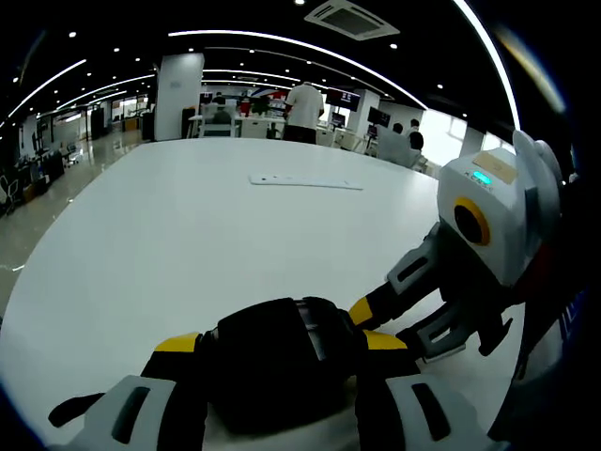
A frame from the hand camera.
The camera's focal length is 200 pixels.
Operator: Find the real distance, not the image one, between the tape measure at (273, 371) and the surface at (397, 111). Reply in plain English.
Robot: Close to 7.43 m.
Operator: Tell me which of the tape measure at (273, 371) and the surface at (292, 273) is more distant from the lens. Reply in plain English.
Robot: The surface at (292, 273), by depth.
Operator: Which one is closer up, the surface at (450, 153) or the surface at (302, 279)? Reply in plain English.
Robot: The surface at (302, 279) is closest.
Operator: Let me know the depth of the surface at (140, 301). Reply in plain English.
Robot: Around 0.14 m.
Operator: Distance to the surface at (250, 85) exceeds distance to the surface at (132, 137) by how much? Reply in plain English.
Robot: That's about 1.93 m.
